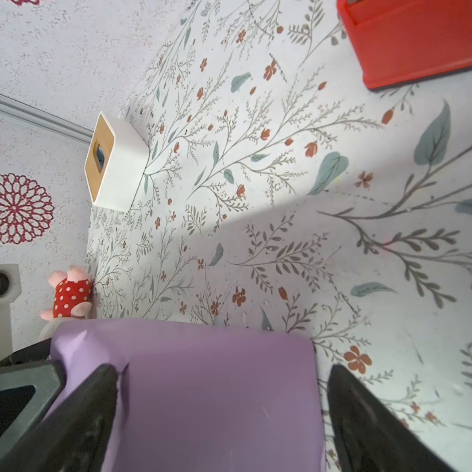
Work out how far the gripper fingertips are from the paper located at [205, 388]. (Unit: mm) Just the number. 32
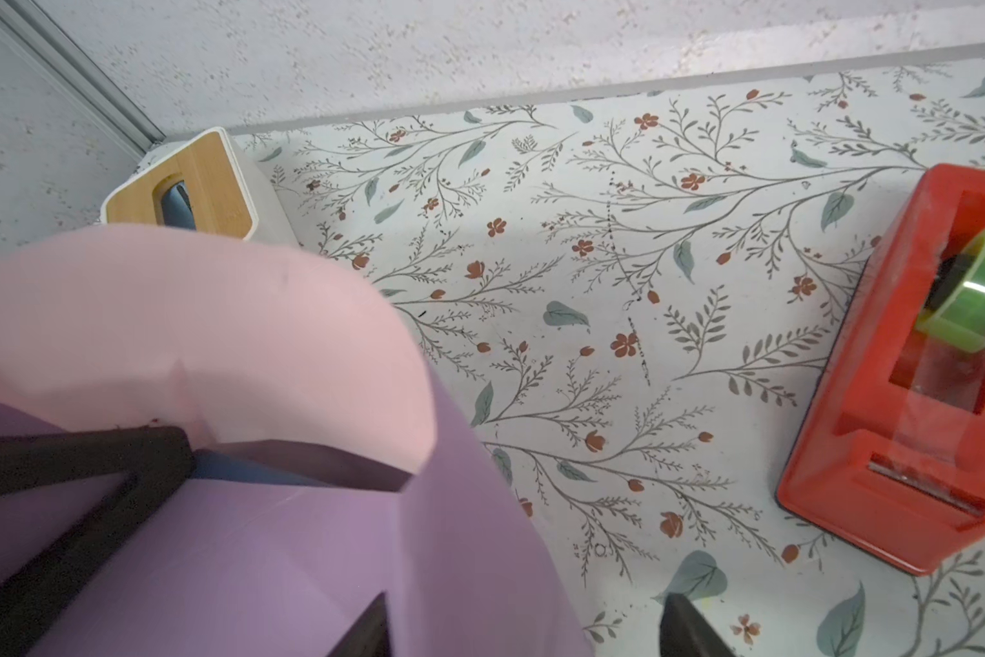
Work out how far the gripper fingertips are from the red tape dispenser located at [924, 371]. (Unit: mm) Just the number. 170
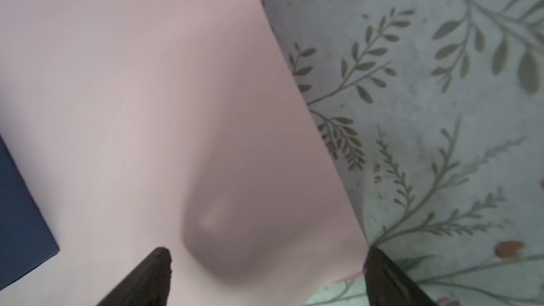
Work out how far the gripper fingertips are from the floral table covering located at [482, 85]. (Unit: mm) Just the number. 94
